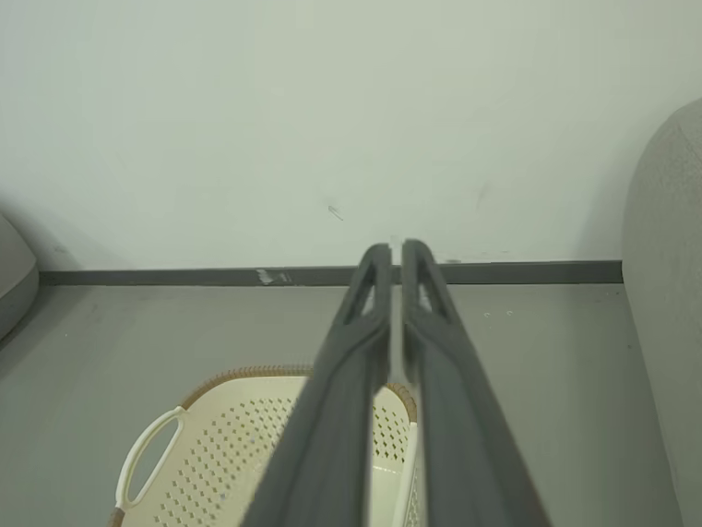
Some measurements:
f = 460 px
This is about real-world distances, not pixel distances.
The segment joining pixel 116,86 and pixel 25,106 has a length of 159 mm.
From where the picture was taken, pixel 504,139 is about 568 mm away.
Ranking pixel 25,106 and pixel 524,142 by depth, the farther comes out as pixel 25,106.
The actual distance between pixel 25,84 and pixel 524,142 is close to 688 mm.
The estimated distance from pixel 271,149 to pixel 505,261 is 365 mm.
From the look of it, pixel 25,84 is 657 mm from the camera.
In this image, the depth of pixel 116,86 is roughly 631 mm.
